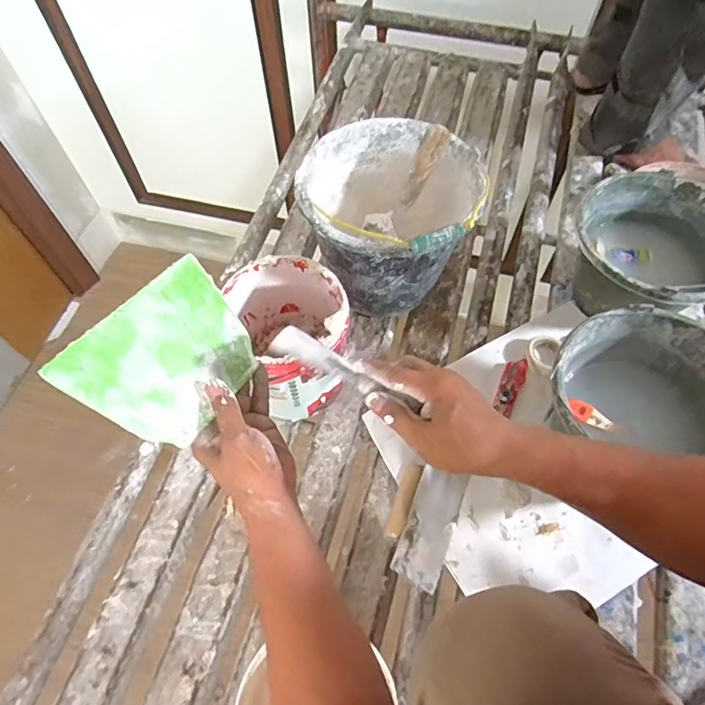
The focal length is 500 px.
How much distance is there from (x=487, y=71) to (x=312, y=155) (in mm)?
684

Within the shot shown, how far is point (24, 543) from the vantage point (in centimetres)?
214.2

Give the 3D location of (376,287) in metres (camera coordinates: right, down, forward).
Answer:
(0.036, -0.100, 0.776)

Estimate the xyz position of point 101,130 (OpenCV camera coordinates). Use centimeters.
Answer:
(-106.6, -94.5, 214.2)

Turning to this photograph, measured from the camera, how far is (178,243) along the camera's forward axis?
2.69m

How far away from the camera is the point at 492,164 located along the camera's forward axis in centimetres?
104.3

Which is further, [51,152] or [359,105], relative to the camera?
[51,152]

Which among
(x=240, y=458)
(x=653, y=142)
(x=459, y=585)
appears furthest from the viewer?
(x=653, y=142)

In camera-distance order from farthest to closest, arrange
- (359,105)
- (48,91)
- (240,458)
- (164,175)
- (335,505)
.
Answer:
(164,175) > (48,91) > (359,105) > (335,505) > (240,458)

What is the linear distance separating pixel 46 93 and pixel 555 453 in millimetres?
2422

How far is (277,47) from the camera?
1.68 metres

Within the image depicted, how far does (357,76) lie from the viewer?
1.16 m

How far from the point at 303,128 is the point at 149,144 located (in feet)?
4.78

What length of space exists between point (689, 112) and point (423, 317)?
0.78 metres

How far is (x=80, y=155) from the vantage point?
2.29 metres

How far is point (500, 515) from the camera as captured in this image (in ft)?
2.29

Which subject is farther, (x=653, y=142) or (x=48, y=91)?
(x=48, y=91)

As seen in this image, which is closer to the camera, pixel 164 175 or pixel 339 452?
pixel 339 452

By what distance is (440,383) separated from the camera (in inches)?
16.84

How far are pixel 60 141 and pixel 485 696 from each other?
2.61 meters

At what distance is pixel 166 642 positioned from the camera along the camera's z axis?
63.8 cm

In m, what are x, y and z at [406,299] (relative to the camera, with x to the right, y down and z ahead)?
(0.089, -0.088, 0.829)

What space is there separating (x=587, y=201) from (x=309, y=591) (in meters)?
0.70
